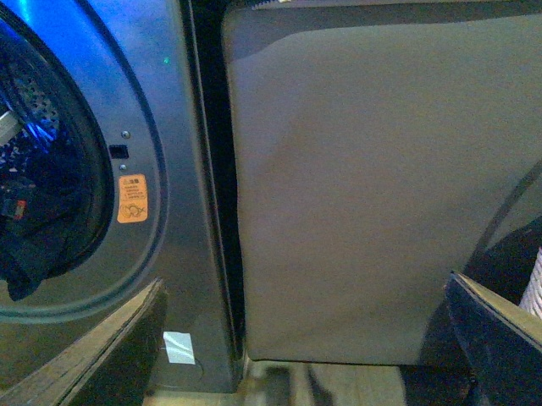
Relative to the camera, the washing machine at pixel x=110, y=206 sits at a depth of 39.7 centimetres.
Centering the tool tip on the washing machine at pixel x=110, y=206 calls for a sideways translation of 19.9 centimetres left.
